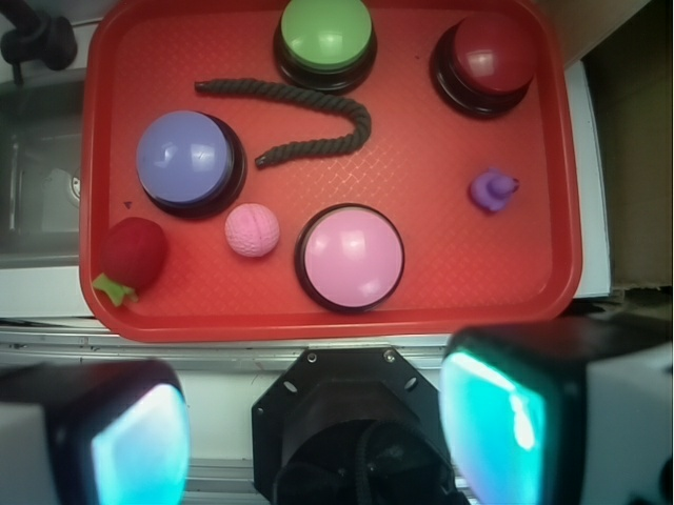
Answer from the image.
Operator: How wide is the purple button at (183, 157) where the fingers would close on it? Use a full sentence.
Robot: The purple button at (183, 157) measures 7.4 cm across.
